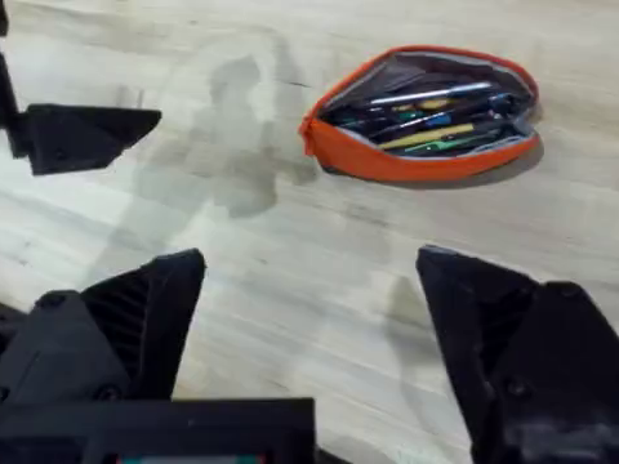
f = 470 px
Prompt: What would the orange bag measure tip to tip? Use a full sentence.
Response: Tip to tip, the orange bag measures about 20.6 cm.

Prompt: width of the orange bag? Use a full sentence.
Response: Measured across, the orange bag comes to 11.8 cm.

